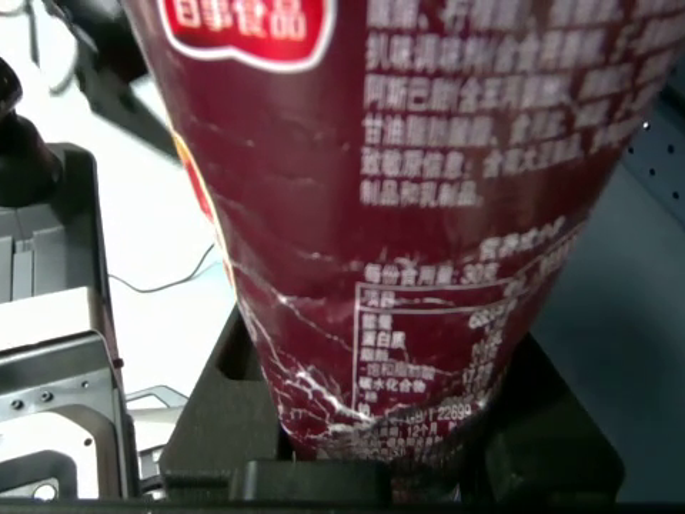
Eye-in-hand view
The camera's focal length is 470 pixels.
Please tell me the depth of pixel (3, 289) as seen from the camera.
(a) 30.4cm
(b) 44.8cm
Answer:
b
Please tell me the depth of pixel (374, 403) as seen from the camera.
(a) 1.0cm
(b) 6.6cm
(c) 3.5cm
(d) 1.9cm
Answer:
b
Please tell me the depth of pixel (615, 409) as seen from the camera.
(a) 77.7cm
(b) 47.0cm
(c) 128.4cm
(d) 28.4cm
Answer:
d
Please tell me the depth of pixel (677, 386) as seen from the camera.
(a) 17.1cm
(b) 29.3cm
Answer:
b
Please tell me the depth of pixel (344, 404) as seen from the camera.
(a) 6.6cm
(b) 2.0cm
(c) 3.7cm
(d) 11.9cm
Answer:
a
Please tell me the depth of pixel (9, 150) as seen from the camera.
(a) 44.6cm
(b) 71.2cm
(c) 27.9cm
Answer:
a
